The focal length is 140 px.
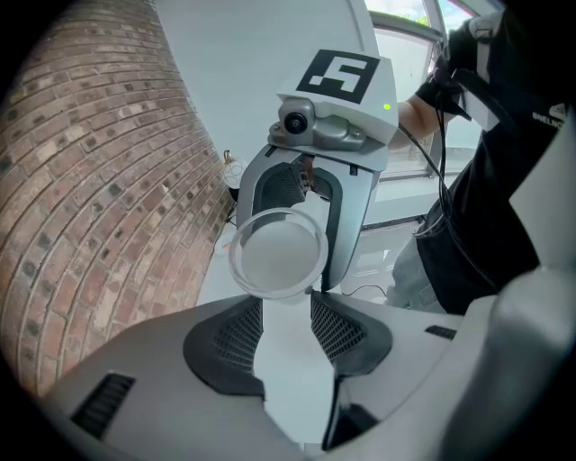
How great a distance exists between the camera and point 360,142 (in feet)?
0.278

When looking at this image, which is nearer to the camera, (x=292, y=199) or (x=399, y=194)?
(x=292, y=199)

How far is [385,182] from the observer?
48.49 inches

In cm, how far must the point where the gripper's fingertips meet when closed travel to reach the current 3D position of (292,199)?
10.3

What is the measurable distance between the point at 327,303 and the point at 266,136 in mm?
965

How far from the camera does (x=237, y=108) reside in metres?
0.651

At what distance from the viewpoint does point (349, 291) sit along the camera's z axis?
1.068 metres

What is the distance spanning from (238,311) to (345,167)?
0.121 metres

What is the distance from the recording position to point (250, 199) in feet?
0.365

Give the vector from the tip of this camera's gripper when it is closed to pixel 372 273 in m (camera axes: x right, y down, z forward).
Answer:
(0.773, 0.363, 0.992)

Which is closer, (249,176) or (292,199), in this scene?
(249,176)

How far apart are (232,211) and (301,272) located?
941 millimetres

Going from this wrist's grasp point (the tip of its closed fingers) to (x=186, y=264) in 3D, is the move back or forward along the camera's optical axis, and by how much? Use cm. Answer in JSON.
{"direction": "forward", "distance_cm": 39.8}

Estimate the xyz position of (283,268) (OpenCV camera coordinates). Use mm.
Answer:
(-2, 23, 76)

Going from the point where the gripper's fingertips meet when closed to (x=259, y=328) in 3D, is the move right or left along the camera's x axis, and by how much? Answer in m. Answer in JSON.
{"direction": "left", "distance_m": 0.029}

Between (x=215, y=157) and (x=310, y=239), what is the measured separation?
1.033 m

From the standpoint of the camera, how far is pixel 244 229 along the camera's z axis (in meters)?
0.087

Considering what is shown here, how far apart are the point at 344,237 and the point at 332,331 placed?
0.063 m

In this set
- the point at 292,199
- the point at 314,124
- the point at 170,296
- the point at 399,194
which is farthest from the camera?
the point at 399,194

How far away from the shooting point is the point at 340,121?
0.085 m

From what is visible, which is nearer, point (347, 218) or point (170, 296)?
point (347, 218)

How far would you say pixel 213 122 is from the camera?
691 mm

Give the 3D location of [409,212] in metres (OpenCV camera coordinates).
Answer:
(1.288, -0.173, 1.152)

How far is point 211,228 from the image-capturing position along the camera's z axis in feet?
2.333

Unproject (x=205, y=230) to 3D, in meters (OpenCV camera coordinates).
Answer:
(-0.440, 0.014, 0.666)

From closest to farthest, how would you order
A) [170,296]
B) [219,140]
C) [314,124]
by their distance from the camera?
[314,124] < [170,296] < [219,140]

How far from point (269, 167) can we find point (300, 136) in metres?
0.037
